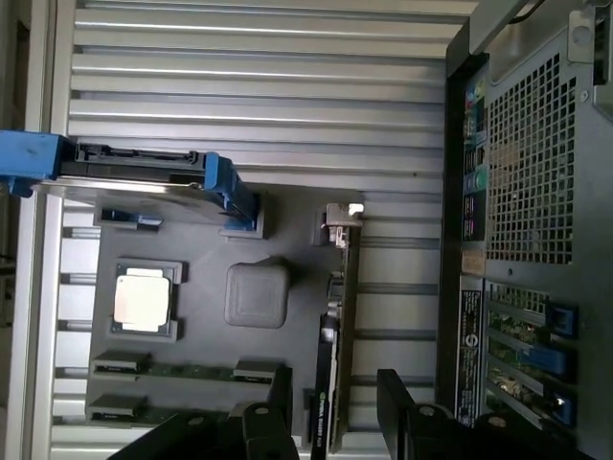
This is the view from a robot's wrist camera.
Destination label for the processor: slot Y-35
What is the Euclidean distance between the point @ column 338, row 316 and the square processor chip @ column 145, row 298 (millimeters)? Roughly is fine. Tell me briefly. Roughly 157mm.
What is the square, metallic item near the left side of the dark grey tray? A CPU chip
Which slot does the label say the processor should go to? Slot Y-35
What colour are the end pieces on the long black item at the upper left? They are blue.
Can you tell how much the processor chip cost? No, the photo doesn't show what the chip cost.
